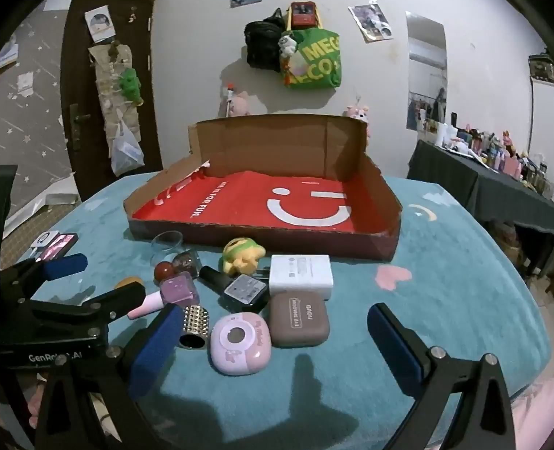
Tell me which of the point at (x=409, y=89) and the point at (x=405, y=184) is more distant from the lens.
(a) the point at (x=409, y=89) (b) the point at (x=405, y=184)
a
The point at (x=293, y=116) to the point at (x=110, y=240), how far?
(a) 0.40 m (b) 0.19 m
a
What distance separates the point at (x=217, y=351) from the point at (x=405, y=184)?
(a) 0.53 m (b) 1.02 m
a
